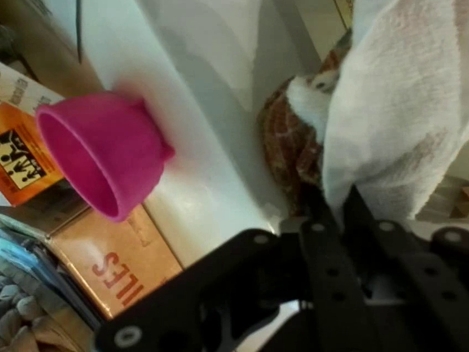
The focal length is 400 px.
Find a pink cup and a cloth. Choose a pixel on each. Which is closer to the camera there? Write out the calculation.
Pink cup: pixel (107, 147), depth ~ 15.5 cm
Cloth: pixel (399, 98), depth ~ 13.4 cm
Depths: 13.4 < 15.5
Answer: cloth
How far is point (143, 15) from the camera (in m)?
0.14
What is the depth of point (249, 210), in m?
0.17
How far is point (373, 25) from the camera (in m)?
0.13
